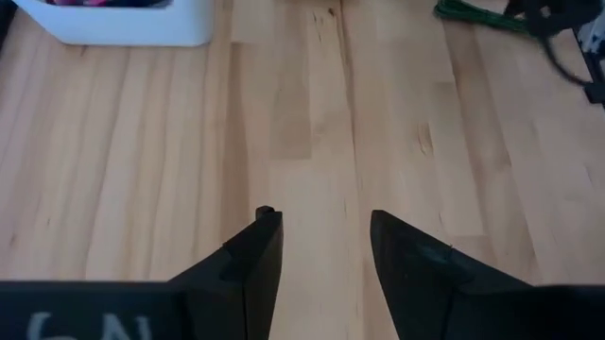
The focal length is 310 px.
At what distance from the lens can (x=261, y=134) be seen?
32.8 centimetres

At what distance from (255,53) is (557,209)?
1.258ft

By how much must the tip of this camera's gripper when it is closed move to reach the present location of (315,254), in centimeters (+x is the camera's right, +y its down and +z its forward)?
(0.0, 5.9, 18.3)

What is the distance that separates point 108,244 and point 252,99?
20.1 cm

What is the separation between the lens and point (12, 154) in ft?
0.97

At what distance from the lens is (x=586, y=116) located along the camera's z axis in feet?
1.25

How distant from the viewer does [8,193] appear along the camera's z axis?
0.28m

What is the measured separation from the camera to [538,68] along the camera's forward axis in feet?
1.31

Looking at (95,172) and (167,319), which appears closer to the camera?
(167,319)

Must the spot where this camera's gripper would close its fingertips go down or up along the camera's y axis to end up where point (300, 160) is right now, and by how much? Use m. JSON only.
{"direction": "up", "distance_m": 0.033}

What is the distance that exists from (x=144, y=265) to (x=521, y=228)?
379 mm

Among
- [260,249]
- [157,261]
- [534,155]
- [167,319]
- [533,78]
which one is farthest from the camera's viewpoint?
[533,78]

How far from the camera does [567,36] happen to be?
1.388ft

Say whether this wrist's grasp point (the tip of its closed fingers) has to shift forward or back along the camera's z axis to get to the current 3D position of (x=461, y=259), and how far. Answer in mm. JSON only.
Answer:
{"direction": "back", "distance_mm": 39}

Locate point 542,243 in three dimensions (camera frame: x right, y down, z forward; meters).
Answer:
(0.250, 0.074, 0.319)

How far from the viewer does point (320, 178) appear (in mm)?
318

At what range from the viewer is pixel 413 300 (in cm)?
7.6

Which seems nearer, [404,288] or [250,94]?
[404,288]

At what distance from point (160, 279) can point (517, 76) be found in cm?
47.5

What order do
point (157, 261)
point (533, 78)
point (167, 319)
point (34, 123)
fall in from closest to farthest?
point (167, 319) < point (157, 261) < point (34, 123) < point (533, 78)

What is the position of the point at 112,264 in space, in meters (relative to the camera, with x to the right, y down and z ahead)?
(-0.172, 0.082, 0.272)

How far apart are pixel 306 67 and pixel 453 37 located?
20.5 cm

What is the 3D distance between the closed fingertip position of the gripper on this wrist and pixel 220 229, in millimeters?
206

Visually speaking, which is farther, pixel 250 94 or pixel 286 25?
pixel 286 25

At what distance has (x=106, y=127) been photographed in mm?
313

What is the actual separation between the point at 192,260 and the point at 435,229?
0.24 metres

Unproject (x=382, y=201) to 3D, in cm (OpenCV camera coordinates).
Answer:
(8.0, 3.0, 31.7)
